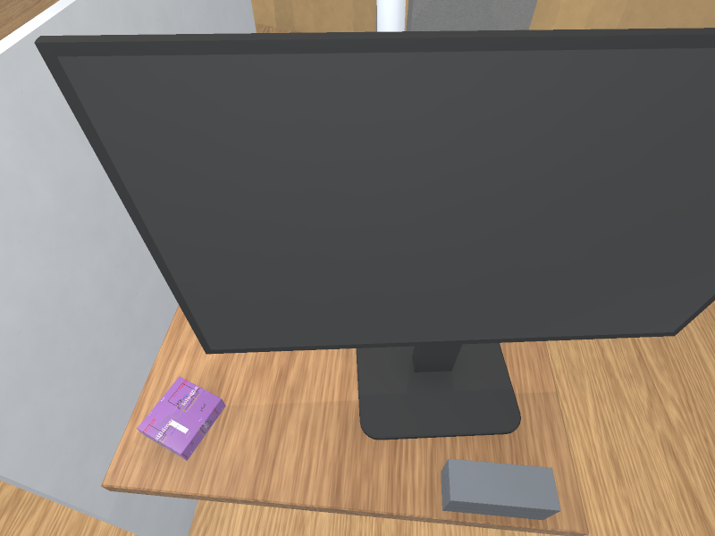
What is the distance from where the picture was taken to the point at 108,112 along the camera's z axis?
277 millimetres

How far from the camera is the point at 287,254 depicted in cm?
39.2

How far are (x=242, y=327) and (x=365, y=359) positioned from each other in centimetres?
21.4

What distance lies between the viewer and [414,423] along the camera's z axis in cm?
56.8

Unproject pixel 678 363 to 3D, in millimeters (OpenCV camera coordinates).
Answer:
(990, 293, 1308)

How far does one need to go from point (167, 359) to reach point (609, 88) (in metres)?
0.630

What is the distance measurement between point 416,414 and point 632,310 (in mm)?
294

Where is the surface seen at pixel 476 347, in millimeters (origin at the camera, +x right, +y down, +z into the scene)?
(181, 121, 642)

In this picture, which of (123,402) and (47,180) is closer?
(47,180)

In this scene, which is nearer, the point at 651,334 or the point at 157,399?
the point at 651,334

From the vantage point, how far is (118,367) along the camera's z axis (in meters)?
0.684

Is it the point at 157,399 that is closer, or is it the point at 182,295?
the point at 182,295

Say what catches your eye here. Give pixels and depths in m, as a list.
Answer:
- block [499, 489]: 0.475 m
- monitor [412, 195]: 0.344 m
- box [182, 417]: 0.555 m

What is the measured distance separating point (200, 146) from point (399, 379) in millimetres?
431

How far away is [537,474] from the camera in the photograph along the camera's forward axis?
48.5 centimetres

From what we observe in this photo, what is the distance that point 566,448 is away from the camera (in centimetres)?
55.9

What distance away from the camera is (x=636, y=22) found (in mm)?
2099

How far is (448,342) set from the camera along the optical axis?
534mm
